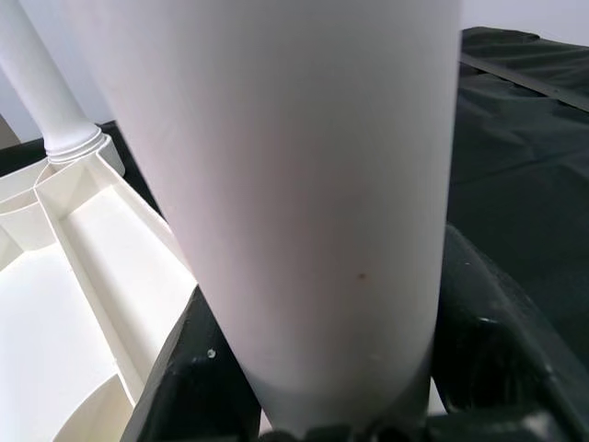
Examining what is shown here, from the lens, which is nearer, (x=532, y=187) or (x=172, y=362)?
(x=172, y=362)

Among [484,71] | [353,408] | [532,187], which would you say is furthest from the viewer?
[484,71]

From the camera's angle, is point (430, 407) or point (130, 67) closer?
point (130, 67)

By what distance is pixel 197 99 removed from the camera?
4.4cm

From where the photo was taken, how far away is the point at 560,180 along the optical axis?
0.265 m

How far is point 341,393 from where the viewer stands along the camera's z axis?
0.058 m

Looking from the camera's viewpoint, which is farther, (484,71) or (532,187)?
(484,71)

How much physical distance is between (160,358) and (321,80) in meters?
0.050

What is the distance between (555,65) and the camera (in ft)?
1.336

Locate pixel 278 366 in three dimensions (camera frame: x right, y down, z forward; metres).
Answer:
(-0.003, 0.023, 0.056)

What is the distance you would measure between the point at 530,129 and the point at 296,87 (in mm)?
361

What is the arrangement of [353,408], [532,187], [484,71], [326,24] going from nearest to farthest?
1. [326,24]
2. [353,408]
3. [532,187]
4. [484,71]

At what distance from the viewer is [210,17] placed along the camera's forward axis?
39mm

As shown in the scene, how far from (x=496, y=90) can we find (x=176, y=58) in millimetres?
444

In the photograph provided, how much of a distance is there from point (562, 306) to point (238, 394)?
175mm

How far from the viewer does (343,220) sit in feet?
0.171

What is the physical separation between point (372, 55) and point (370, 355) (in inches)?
1.60

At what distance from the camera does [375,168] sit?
49mm

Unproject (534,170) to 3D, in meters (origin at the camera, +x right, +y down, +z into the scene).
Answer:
(0.178, -0.035, 0.277)

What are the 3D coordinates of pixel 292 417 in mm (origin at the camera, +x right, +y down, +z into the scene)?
(-1, 34, 63)

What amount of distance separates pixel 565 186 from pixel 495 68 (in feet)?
0.720

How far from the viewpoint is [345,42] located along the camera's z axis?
0.041 meters

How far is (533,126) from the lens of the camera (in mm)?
334
